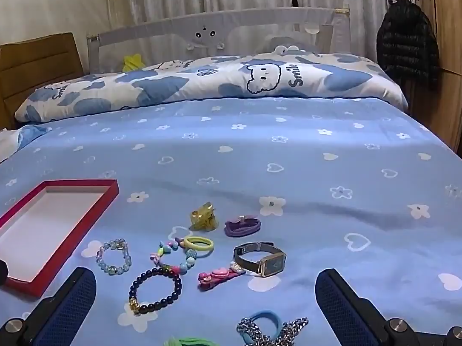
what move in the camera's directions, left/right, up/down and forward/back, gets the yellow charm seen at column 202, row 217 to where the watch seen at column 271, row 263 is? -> 3.1 inches to the right; 1.8 inches down; 3.8 inches back
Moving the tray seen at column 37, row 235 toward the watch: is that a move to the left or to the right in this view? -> right
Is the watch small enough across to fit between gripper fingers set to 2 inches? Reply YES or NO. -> NO
